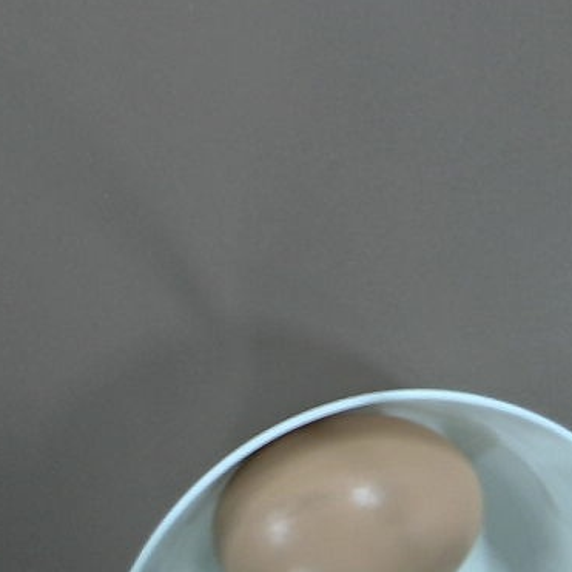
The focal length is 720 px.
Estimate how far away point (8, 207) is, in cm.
18.0
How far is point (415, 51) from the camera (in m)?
0.190
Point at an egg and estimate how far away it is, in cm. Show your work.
Position in the image: (358, 504)
Edges: (218, 504), (481, 504)
Size in pixels = 481 − 218 = 263 px
True size ≈ 6.0 cm
Depth = focal length × true size ÷ size in pixels = 720 × 6.0 ÷ 263 = 16.4 cm
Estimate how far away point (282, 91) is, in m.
0.186
